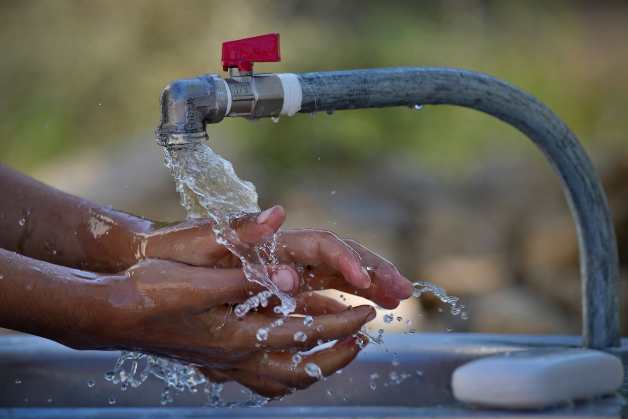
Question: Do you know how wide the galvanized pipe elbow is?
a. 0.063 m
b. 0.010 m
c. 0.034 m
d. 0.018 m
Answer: c. 0.034 m

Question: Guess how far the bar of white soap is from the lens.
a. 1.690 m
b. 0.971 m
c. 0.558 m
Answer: c. 0.558 m

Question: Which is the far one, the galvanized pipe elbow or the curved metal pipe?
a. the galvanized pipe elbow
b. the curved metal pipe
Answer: b. the curved metal pipe

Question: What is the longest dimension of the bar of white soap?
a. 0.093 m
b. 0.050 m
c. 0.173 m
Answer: a. 0.093 m

